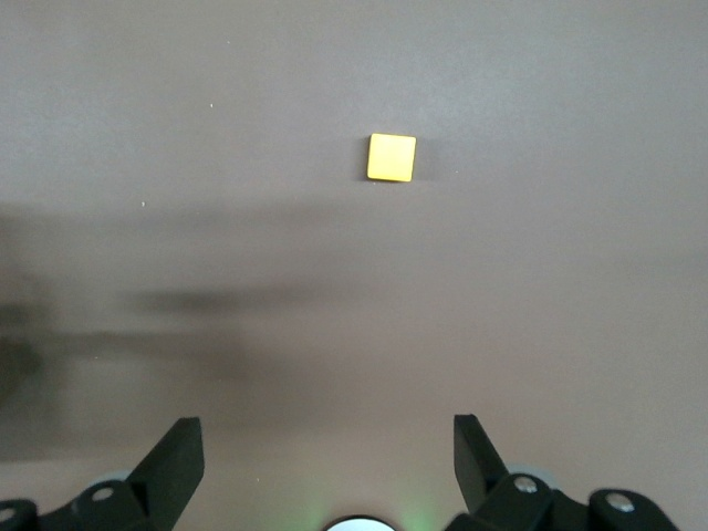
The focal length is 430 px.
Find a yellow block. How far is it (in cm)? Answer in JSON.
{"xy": [392, 152], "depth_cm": 49.8}
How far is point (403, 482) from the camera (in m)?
0.663
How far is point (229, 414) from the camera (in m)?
0.633
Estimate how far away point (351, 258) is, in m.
0.568
